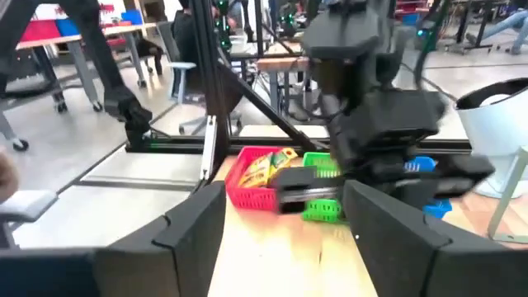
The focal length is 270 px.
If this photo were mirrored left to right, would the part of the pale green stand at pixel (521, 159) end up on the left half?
yes
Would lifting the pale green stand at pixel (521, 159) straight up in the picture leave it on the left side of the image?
no
